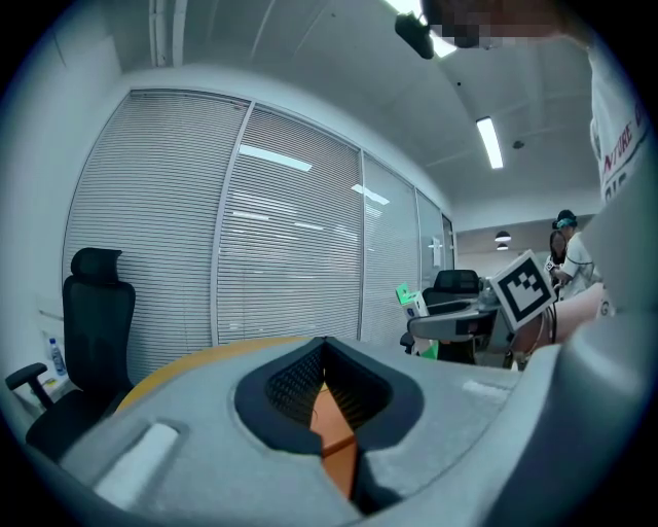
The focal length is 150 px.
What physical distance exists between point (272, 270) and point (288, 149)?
2.978ft

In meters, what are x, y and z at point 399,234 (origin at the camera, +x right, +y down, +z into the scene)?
(0.850, -0.324, 1.710)

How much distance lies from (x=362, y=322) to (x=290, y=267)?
0.821 meters

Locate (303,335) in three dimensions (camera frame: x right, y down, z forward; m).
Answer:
(-0.164, 0.518, 1.030)

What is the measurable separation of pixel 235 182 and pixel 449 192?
428.5cm

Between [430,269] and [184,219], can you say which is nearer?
[184,219]

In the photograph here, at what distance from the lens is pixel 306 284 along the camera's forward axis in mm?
1064

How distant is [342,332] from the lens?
1.217 m

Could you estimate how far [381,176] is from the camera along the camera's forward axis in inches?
63.23

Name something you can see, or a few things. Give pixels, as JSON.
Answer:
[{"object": "container", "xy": [332, 424]}]

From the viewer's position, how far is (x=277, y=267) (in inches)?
37.68

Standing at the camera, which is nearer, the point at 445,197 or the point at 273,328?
the point at 273,328

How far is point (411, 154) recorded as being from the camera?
211.4cm

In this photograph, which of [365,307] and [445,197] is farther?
[445,197]

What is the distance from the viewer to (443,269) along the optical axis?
99.50 inches

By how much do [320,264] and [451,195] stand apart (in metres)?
4.014

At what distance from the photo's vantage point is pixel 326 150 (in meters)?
1.203

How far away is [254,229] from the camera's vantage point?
886mm
